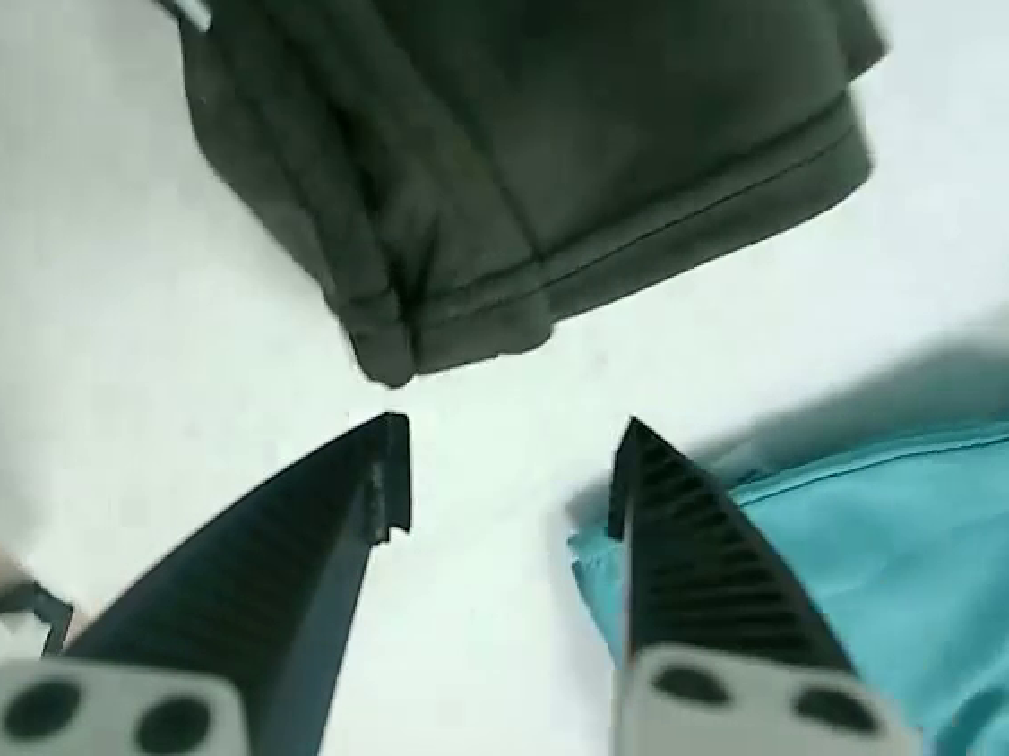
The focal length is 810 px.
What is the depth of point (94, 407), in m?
0.219
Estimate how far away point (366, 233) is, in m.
0.186
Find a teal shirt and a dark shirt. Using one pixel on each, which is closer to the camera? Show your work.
Teal shirt: pixel (828, 524), depth ≈ 21.6 cm
Dark shirt: pixel (524, 129), depth ≈ 18.1 cm
Comparison: 18.1 < 21.6
Closer: dark shirt
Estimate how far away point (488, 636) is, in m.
0.252
